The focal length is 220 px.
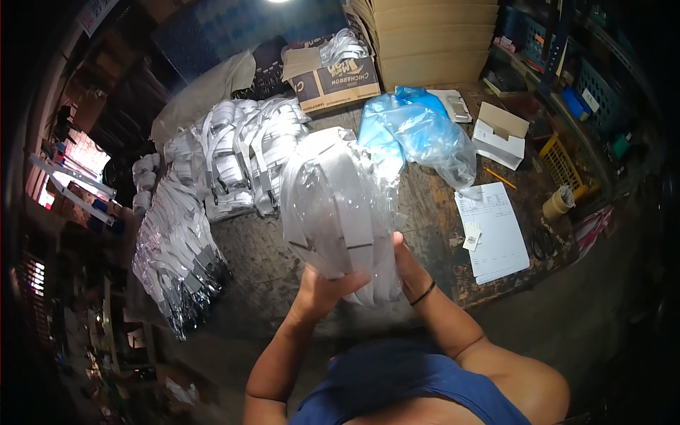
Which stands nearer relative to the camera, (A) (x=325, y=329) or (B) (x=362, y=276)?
(B) (x=362, y=276)

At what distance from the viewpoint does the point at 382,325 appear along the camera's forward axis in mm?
597

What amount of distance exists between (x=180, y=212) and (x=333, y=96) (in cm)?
84.9

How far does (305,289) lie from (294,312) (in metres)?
0.04

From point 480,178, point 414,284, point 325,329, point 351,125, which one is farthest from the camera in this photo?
point 351,125

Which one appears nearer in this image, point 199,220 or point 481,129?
point 481,129

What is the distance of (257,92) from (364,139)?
75.9cm

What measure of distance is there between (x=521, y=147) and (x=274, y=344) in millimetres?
952

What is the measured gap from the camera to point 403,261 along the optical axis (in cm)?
31.0

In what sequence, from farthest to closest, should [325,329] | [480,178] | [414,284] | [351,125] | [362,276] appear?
[351,125] → [480,178] → [325,329] → [414,284] → [362,276]

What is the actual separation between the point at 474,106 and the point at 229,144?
1124mm

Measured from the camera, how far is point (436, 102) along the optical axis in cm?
77.2

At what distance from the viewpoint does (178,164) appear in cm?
84.8

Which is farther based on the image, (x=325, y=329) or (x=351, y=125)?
(x=351, y=125)

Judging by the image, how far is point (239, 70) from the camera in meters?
0.99

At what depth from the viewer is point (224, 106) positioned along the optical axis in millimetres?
721

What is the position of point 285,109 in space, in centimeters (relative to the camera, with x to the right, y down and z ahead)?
(-21.3, -39.7, 72.3)

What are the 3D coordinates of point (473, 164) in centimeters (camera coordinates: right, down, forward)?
(45.1, -17.8, 63.8)

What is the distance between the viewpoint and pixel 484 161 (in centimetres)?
70.0

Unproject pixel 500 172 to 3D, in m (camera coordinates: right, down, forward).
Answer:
(0.609, -0.170, 0.662)

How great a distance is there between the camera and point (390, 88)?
88.5 cm

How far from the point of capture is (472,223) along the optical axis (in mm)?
616

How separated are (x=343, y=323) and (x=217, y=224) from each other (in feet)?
2.19
